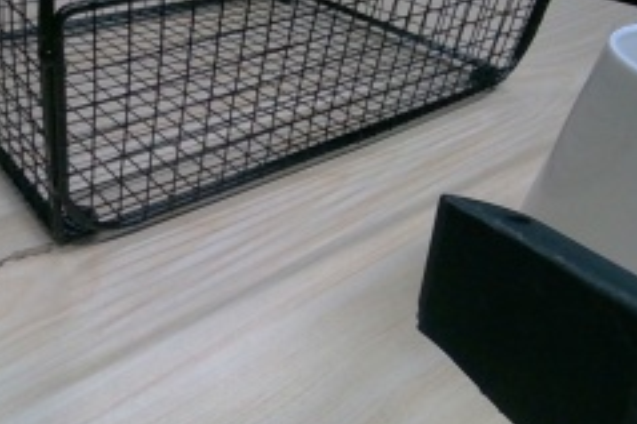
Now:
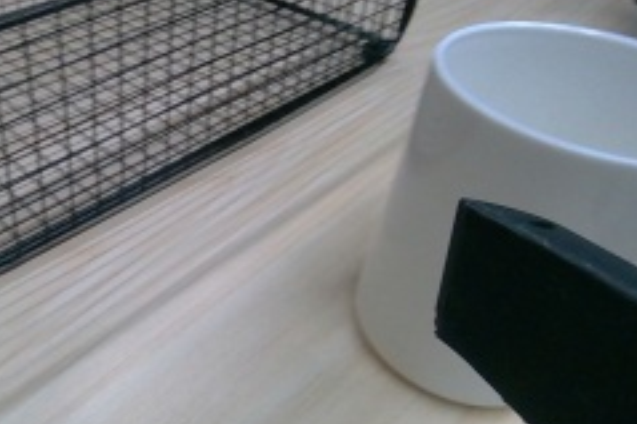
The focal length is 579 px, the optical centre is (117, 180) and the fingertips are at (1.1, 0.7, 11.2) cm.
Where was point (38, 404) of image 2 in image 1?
[166, 351]
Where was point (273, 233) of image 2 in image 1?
[390, 229]
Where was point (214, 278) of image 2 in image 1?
[334, 262]
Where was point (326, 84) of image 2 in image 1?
[436, 101]
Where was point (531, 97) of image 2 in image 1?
out of view
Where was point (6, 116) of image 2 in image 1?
[134, 84]
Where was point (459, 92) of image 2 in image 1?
out of view
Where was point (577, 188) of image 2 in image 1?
out of view
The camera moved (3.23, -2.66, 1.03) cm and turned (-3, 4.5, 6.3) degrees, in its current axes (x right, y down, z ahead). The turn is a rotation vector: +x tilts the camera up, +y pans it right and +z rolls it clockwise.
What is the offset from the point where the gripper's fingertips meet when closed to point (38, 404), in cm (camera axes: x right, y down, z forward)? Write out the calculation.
Same point in image 1: (166, 351)
Lens distortion: small
With the camera's turn undone = (166, 351) rotated by (3, -4.5, -6.3) degrees = (137, 314)
Parallax in x = 137 − 38 = 99 px
Pixels from centre = 137 − 117 = 20 px
Depth = (focal length × move right − pixels from centre × move ahead) / parallax = (579 × 3.23 − 20 × 1.03) / 99 = (1870.17 − 20.6) / 99 = 1849.57 / 99 = 18.7 cm
Right of the camera = (x − centre x) × depth / focal length = (38 − 117) × 18.7 / 579 = -2.6 cm
Down from the camera = (y − centre y) × depth / focal length = (404 − 180) × 18.7 / 579 = 7.2 cm
Offset = (right, down, depth) − fingertips = (-2.6, 7.2, 18.7) − (1.1, 0.7, 11.2) = (-3.7, 6.5, 7.5) cm
Between the fingers? no
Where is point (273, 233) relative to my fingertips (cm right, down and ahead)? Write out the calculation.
Same point in image 1: (390, 229)
Lens distortion: small
With the camera's turn undone = (390, 229) rotated by (3, -4.5, -6.3) degrees = (338, 171)
Parallax in x = 338 − 273 = 65 px
Pixels from centre = 338 − 117 = 221 px
Depth = (focal length × move right − pixels from centre × move ahead) / parallax = (579 × 3.23 − 221 × 1.03) / 65 = (1870.17 − 227.63) / 65 = 1642.54 / 65 = 25.3 cm
Right of the camera = (x − centre x) × depth / focal length = (273 − 117) × 25.3 / 579 = 6.8 cm
Down from the camera = (y − centre y) × depth / focal length = (233 − 180) × 25.3 / 579 = 2.3 cm
Offset = (right, down, depth) − fingertips = (6.8, 2.3, 25.3) − (1.1, 0.7, 11.2) = (5.7, 1.6, 14.1) cm
Between the fingers? no
